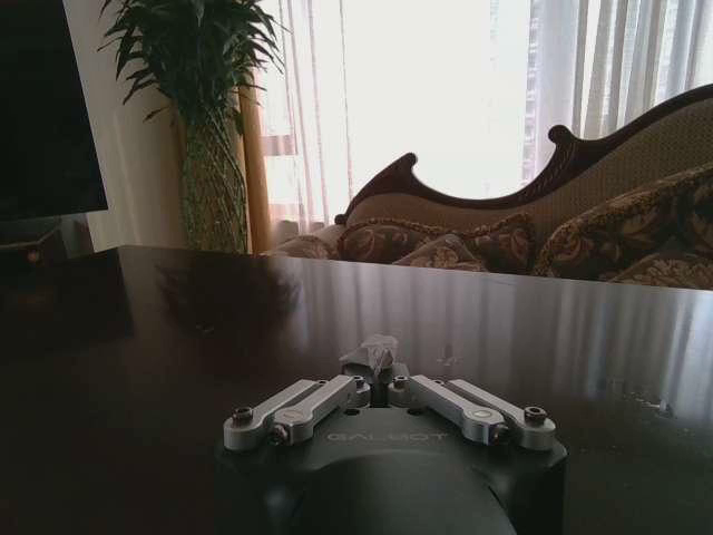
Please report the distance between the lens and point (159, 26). 68.3 in
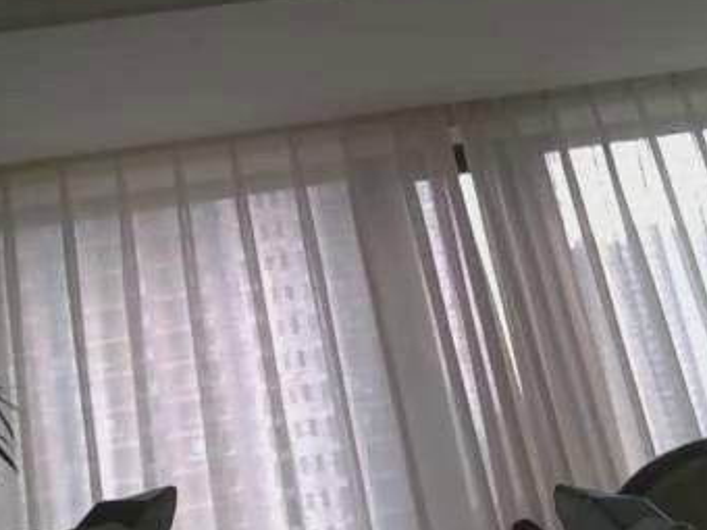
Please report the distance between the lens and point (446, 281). 105.2 in
